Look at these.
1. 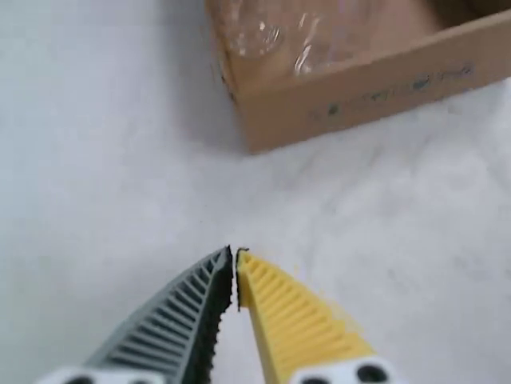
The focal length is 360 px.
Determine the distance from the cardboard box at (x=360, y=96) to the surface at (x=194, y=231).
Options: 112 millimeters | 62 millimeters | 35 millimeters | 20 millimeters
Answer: 112 millimeters
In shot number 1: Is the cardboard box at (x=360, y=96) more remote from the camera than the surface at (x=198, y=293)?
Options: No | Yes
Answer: Yes
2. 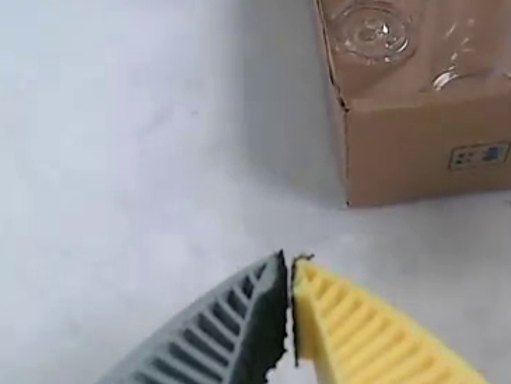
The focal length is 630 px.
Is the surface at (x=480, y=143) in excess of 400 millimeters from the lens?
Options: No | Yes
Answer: No
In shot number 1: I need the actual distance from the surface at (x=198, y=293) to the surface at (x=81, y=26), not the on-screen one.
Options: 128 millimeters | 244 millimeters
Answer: 244 millimeters
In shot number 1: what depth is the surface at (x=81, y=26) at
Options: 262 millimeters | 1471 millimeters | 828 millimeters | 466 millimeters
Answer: 262 millimeters
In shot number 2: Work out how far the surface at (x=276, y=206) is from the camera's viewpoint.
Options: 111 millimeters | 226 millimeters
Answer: 226 millimeters
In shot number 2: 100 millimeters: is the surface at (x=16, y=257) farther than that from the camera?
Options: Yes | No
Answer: Yes
